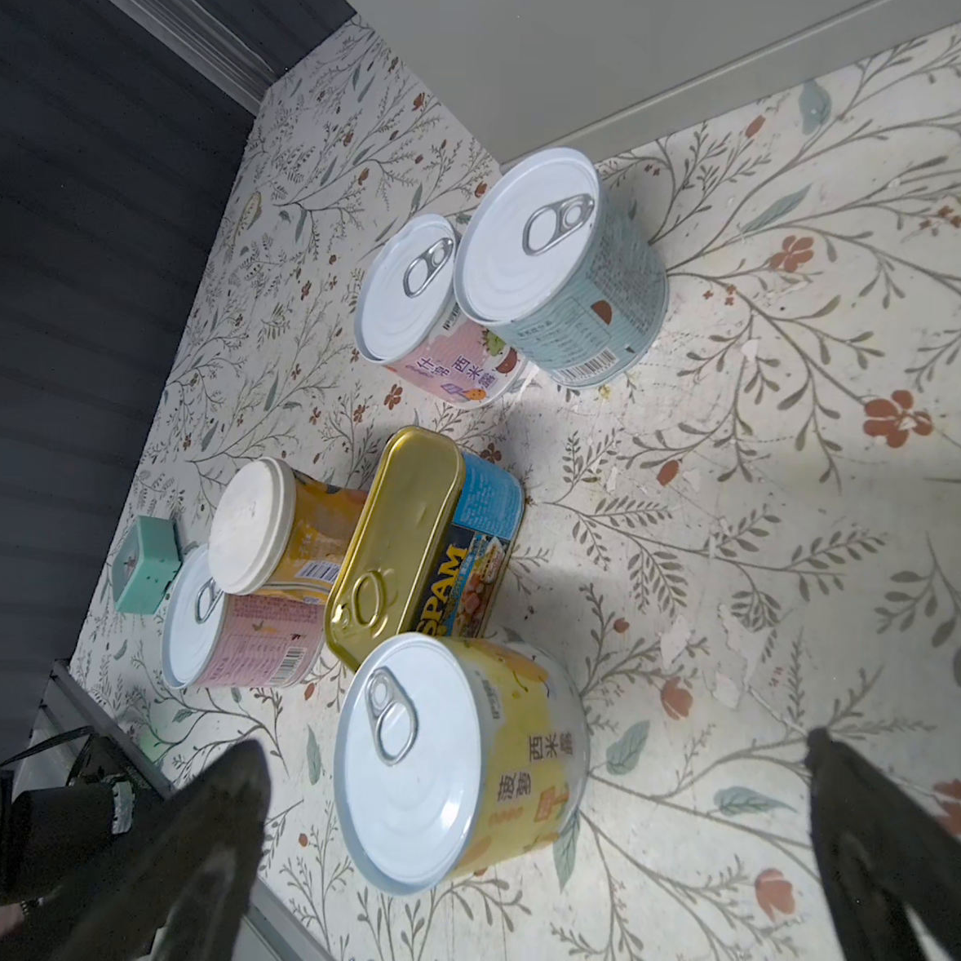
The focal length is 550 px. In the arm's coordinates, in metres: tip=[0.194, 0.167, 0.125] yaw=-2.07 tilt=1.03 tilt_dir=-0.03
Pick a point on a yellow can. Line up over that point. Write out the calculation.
Yellow can: pixel (465, 762)
Where the gripper would land: (745, 742)
Offset right in the picture ≈ -0.069 m
Offset up in the picture ≈ -0.005 m
Picture right, in the arm's axes = (cos(yaw), sin(yaw)) = (cos(-2.07), sin(-2.07)) = (-0.479, -0.878)
Picture up, in the arm's axes = (-sin(yaw), cos(yaw)) = (0.878, -0.479)
Move = offset right × picture right + offset up × picture up = -0.069 × (-0.479, -0.878) + (-0.005) × (0.878, -0.479) = (0.029, 0.063) m
New position = tip + move = (0.194, 0.167) + (0.029, 0.063) = (0.223, 0.230) m
Distance to move = √(0.029² + 0.063²) = 0.069 m
Lined up before moving (within 0.02 m)? 0.069 ≥ 0.02, so no
